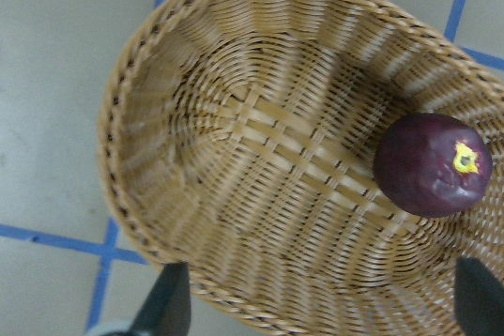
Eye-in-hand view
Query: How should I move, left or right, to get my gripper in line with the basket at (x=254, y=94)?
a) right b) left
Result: b
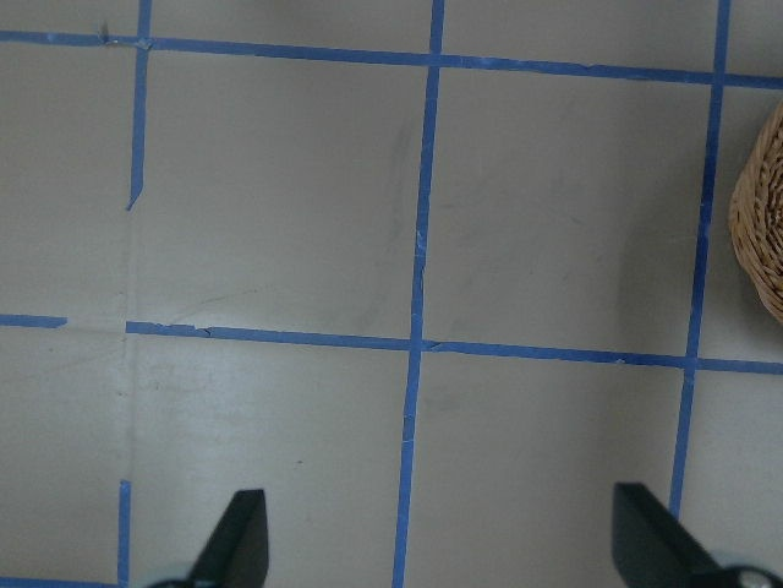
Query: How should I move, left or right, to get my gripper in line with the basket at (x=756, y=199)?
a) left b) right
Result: b
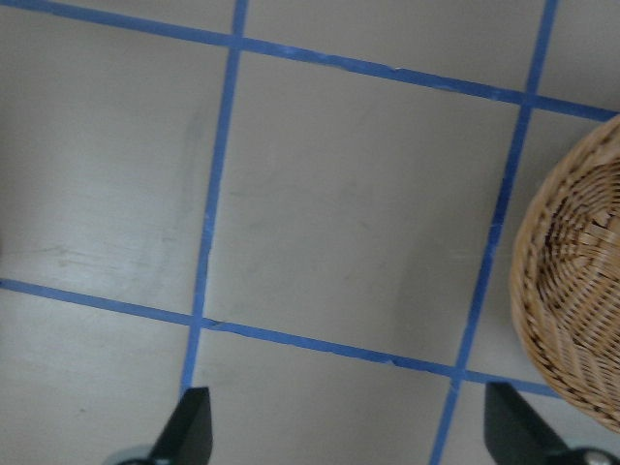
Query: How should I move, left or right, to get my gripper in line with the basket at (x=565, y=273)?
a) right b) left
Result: a
